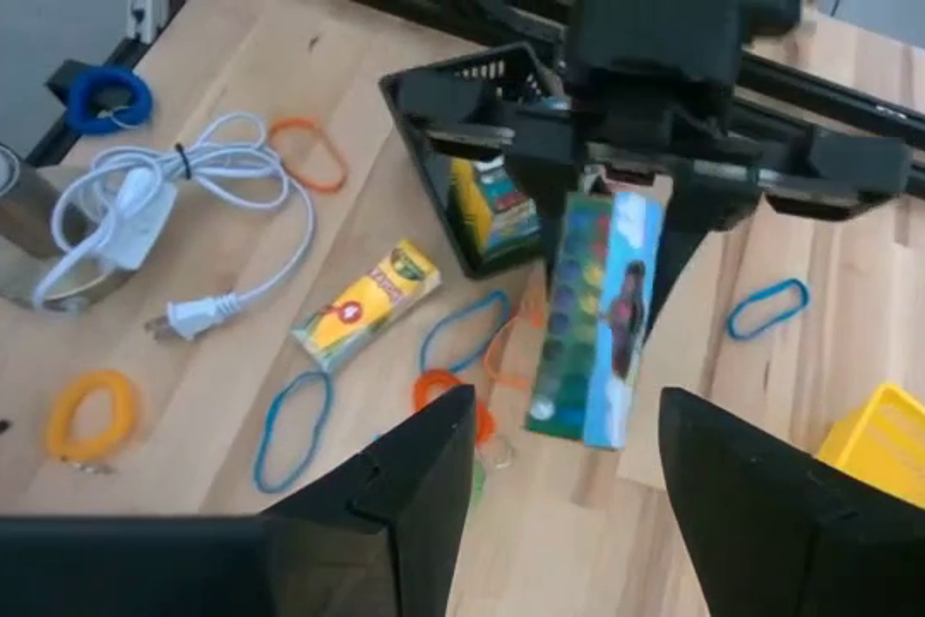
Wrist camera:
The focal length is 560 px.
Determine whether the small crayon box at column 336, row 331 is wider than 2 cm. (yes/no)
yes
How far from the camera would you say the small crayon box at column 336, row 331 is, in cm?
34.6 cm.
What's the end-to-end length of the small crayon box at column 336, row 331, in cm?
9.5 cm.
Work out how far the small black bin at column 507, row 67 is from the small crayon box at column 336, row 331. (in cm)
Looks like 22.6 cm.
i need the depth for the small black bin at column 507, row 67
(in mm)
Depth: 405 mm.
